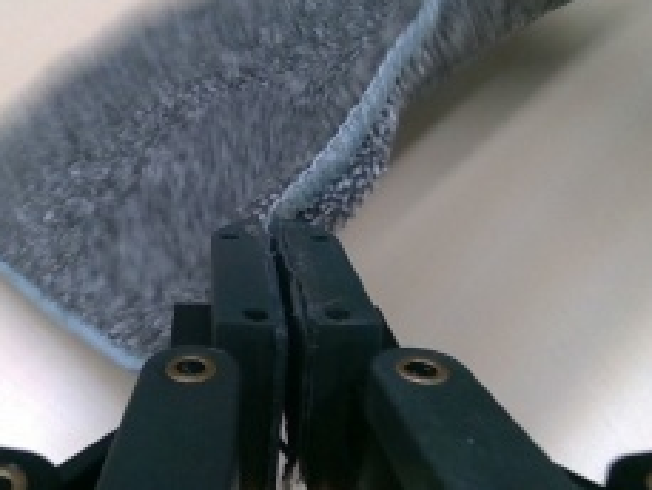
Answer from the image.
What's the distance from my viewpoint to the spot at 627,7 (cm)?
30.3
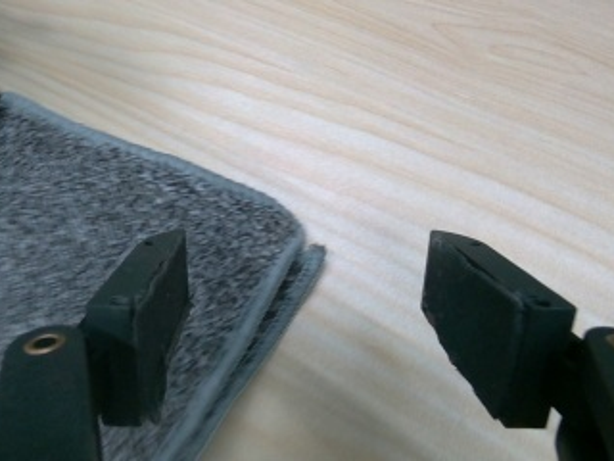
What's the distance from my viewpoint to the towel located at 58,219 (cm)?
14.2
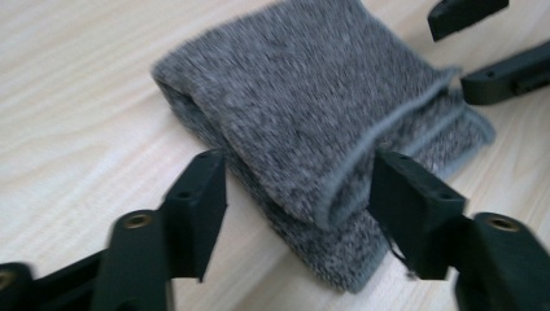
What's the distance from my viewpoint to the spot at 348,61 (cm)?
16.8
